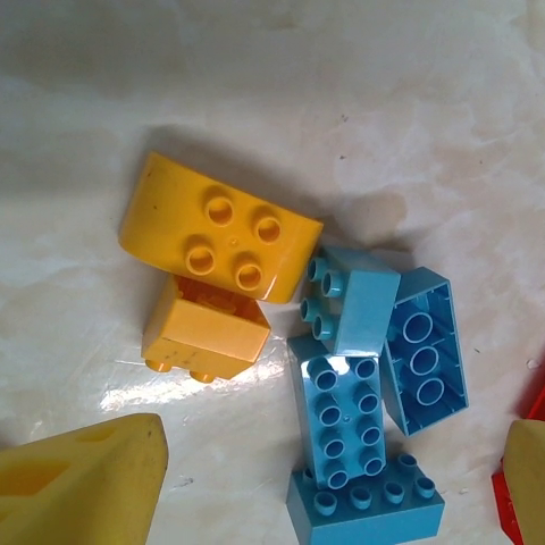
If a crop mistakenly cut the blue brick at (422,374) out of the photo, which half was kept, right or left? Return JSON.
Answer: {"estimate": "left"}
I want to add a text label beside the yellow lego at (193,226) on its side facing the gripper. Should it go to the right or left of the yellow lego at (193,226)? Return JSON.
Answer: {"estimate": "right"}
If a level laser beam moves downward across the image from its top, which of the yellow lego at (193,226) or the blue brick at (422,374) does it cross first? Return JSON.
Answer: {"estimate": "the yellow lego"}
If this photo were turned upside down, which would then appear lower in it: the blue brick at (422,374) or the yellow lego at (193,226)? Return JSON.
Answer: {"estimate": "the yellow lego"}
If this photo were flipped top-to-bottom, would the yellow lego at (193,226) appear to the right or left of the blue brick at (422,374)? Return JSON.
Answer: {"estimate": "left"}
